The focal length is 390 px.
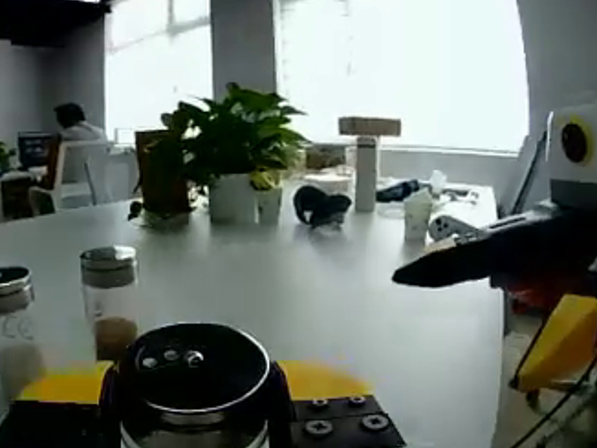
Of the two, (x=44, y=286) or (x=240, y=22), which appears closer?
(x=44, y=286)

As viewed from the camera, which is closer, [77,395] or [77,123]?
[77,395]

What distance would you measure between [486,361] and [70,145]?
2.34 m

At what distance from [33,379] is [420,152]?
7.452 ft

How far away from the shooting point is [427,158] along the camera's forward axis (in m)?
2.21

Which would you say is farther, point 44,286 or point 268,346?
point 44,286

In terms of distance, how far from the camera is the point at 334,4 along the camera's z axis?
90.64 inches

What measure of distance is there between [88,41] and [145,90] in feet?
4.33

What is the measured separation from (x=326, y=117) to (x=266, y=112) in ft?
5.40

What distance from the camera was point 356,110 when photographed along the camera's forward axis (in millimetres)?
2419

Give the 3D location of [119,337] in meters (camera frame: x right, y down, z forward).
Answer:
(-0.158, 0.108, 0.316)

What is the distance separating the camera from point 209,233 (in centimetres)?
87.0

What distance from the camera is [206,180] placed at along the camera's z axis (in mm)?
938

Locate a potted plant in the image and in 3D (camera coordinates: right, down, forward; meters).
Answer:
(231,149), at (-0.161, -0.183, 0.918)

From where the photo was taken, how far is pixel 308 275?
2.057 feet

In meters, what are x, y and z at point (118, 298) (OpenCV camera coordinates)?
(-0.154, 0.068, 0.305)

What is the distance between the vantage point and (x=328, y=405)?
0.274 ft

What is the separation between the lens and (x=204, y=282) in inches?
22.74
